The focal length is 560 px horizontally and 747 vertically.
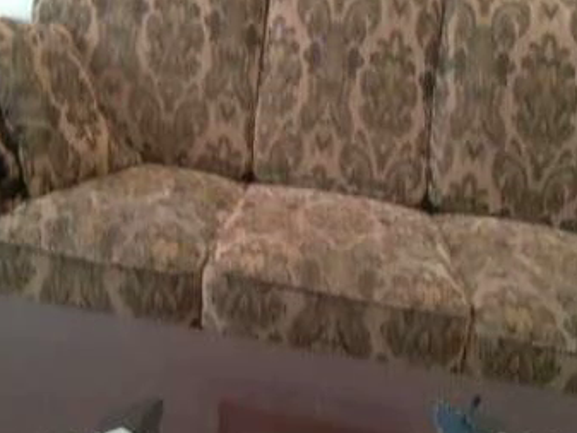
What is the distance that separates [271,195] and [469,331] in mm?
643

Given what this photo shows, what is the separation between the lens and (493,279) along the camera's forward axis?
1.253m

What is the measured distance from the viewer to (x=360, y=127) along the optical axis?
5.534 ft

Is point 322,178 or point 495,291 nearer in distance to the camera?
point 495,291

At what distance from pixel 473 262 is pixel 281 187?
1.893 ft

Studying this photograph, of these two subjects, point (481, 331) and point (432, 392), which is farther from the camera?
point (481, 331)

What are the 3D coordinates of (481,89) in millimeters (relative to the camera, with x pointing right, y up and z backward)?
(558, 275, -1647)

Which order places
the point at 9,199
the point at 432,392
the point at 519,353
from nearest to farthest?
the point at 432,392 → the point at 519,353 → the point at 9,199

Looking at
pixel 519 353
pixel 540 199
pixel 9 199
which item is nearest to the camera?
pixel 519 353

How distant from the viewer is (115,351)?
0.763 metres

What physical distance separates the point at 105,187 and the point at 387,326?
76.5cm

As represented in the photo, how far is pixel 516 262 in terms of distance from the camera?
1.342 meters

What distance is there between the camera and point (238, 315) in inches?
46.14

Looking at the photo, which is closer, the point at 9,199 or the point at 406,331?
the point at 406,331

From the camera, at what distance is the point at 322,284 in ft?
3.782

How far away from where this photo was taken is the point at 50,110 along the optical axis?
138.4 centimetres

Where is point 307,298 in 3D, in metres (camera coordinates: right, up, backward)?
(0.037, -0.127, -1.150)

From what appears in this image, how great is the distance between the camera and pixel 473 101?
1653 millimetres

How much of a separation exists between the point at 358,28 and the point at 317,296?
30.81 inches

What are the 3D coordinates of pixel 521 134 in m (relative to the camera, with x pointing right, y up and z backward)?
(0.667, 0.177, -1.635)

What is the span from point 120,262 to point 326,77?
0.795 m

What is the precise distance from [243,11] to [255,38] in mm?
72

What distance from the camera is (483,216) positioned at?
165.0cm
